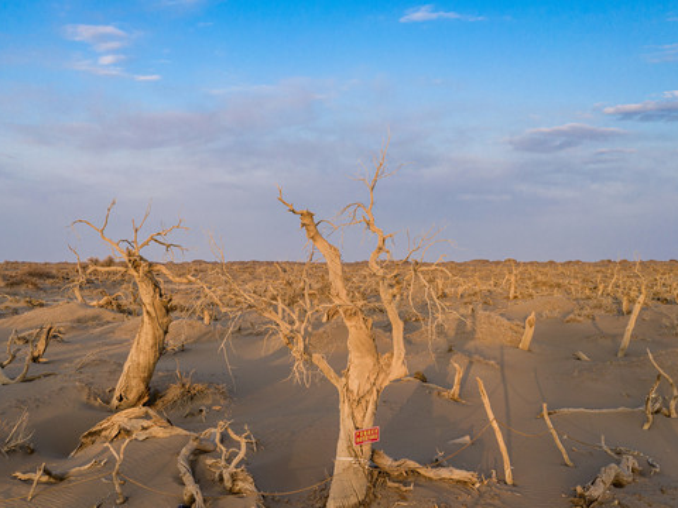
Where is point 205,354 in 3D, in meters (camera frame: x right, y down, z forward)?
(-3.74, 2.83, 14.85)

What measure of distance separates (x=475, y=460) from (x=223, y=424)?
3608 millimetres

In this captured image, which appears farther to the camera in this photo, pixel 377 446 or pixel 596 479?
pixel 377 446

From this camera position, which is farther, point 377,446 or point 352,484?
point 377,446

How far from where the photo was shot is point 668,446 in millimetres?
8574

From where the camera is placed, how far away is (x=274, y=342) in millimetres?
16088

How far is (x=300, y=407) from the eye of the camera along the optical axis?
10.5m

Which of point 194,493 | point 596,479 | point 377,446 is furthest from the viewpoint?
point 377,446

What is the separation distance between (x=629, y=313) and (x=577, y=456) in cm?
1178

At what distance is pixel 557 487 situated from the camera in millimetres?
6986

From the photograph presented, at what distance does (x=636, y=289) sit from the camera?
23676mm

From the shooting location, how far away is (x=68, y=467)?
6.36 meters

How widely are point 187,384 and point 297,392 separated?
97.6 inches

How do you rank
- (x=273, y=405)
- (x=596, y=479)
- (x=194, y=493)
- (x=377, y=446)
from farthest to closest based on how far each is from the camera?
(x=273, y=405)
(x=377, y=446)
(x=596, y=479)
(x=194, y=493)

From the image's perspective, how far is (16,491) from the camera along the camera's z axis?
18.7 feet

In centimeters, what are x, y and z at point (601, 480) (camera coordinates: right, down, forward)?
(305, 266, 656)

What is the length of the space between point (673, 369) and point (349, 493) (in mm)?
9072

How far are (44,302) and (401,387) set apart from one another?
61.6ft

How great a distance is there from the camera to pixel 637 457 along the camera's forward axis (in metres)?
7.85

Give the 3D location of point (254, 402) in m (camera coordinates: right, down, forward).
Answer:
(-1.71, 3.02, 10.84)

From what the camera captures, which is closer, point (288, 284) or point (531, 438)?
point (288, 284)

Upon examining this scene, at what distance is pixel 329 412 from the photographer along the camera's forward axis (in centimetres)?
1008

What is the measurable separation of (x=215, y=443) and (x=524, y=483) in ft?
13.3
